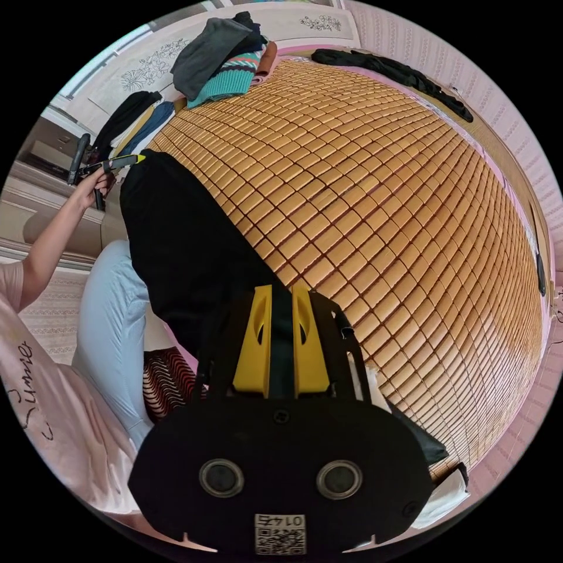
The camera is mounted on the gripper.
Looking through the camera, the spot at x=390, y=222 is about twenty-one centimetres away.
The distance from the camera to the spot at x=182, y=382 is thirty-seven centimetres.
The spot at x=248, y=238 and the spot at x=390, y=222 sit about twenty-one centimetres from each other.
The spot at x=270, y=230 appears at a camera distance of twenty-three centimetres.
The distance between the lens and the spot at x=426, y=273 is nineteen centimetres.
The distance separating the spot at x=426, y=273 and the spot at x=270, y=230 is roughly twenty-four centimetres.
